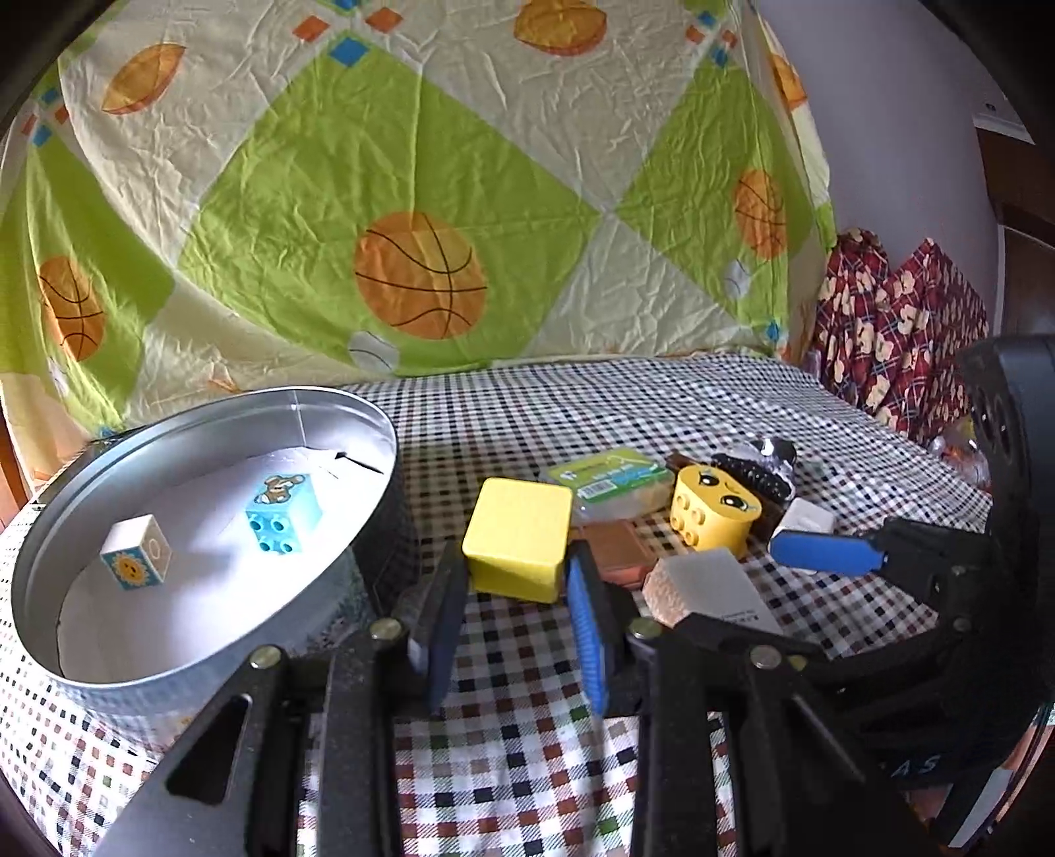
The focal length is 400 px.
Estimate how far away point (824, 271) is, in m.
0.603
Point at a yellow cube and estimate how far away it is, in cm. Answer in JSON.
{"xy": [518, 548], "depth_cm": 11.0}
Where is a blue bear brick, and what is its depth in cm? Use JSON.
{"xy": [284, 511], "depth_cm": 18.9}
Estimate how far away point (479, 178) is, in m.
0.385
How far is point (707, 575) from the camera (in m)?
0.162
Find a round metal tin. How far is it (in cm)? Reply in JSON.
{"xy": [198, 633], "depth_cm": 14.1}
